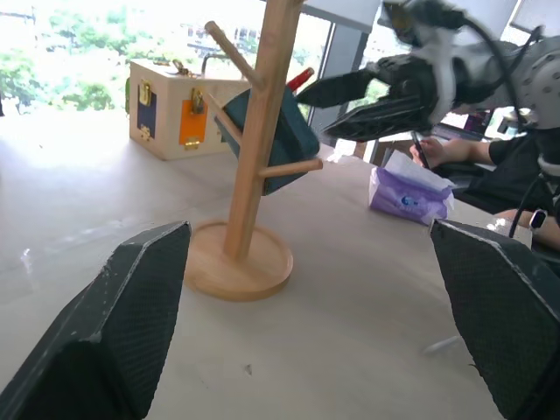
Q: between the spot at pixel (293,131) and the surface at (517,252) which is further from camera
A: The more distant is the spot at pixel (293,131).
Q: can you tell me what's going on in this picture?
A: a robot gripper faces a wooden stand with pegs and a dark teal object on it, with a wooden box with latches, a pack of tissues, another robot arm and a person around the table by some windows.
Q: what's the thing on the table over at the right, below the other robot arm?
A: it's a purple pack of tissues with a white tissue sticking out.
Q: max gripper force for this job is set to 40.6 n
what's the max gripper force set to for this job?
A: the max gripper force is set to 40.6 n.
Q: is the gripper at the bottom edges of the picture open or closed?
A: it's open, with its two dark fingers spread wide apart.
